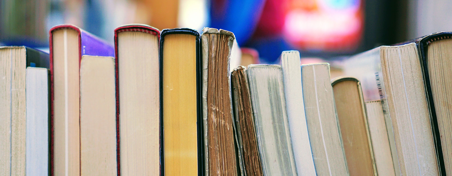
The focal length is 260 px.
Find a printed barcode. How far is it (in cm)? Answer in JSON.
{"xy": [380, 92], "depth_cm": 24.0}
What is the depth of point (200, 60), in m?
0.22
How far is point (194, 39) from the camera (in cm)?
22.0
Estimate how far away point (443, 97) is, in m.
0.22
